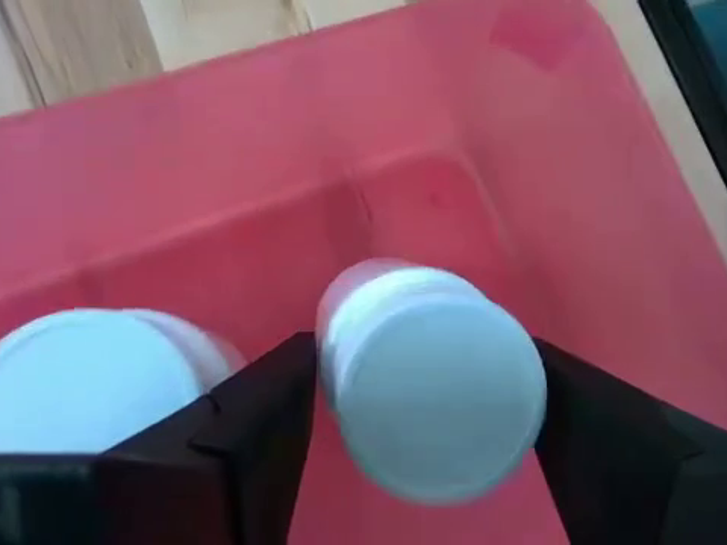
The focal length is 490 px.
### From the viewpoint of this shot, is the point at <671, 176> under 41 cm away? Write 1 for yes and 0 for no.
1

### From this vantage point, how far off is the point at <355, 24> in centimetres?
~17.6 cm

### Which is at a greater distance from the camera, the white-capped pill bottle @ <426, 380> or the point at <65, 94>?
The point at <65, 94>

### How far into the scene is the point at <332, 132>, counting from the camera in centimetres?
~16.7 cm

